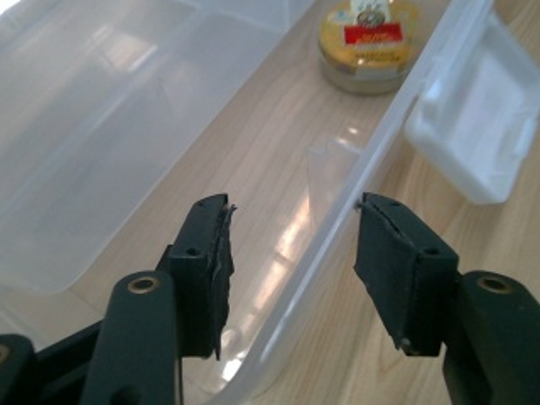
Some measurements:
[request] Estimate the distance from the camera to the red label seen at (x=368, y=37). [metres] Round it.
[reply] About 0.23 m from the camera.
[request] Please tell me the depth of the surface at (x=434, y=221) as seen from the camera. [metres] Round it.
[reply] The camera is 0.20 m from the surface at (x=434, y=221).
[request] From this vantage point, how far off is the surface at (x=181, y=301)? [metres] Round it.
[reply] That's 0.07 m.
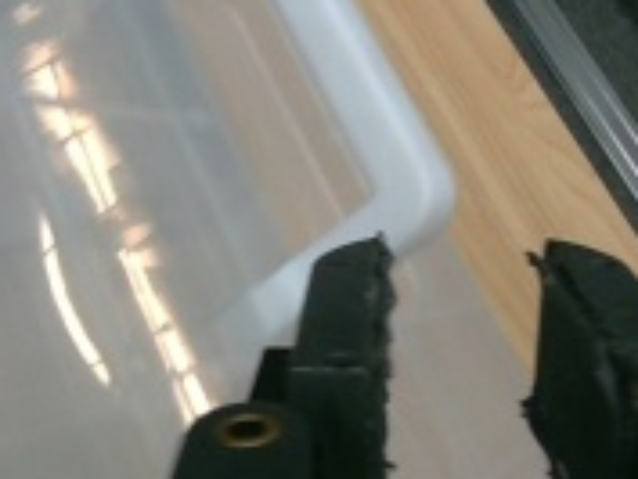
[request] Estimate the distance from the camera to the surface at (x=603, y=95). [metres] Round it.
[reply] About 1.30 m from the camera.
[request] Please tell me the depth of the surface at (x=596, y=12) as seen from the camera. [metres] Round it.
[reply] The camera is 1.39 m from the surface at (x=596, y=12).
[request] From this vantage point, how far off is the surface at (x=488, y=426)? [metres] Round it.
[reply] That's 0.40 m.
